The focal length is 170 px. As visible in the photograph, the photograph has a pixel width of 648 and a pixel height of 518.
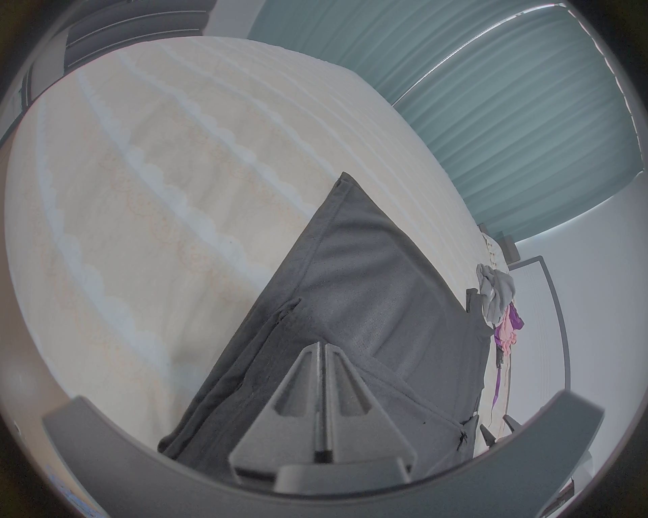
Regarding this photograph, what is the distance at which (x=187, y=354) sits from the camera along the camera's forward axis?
76 mm

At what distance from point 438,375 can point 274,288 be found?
246mm

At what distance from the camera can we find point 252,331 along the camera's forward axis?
0.100m

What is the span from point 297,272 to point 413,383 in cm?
18.0

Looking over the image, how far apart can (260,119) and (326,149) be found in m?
0.091

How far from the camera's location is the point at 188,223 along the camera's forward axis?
97mm

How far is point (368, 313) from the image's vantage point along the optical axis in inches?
6.08

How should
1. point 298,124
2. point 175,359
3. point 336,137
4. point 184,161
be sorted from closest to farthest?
point 175,359 → point 184,161 → point 298,124 → point 336,137

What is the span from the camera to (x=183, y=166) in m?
0.102

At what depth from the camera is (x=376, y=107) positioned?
521mm

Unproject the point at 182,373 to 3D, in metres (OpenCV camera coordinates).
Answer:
(-0.079, 0.064, 0.070)

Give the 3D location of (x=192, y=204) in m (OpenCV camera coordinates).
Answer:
(-0.091, -0.038, 0.101)

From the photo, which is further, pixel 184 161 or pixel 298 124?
pixel 298 124

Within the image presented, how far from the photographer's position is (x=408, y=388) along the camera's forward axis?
143 mm

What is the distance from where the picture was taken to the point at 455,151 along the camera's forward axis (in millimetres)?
1051

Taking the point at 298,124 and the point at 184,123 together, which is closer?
the point at 184,123

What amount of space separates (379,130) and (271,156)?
38.5cm

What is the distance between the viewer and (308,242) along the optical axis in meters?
0.144

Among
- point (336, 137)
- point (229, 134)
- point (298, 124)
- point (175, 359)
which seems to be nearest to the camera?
point (175, 359)

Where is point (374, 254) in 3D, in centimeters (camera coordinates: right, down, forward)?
(5.5, -0.5, 18.6)

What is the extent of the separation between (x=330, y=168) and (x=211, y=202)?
14.6cm

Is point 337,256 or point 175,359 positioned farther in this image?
point 337,256

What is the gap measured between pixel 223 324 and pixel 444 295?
31.5 centimetres
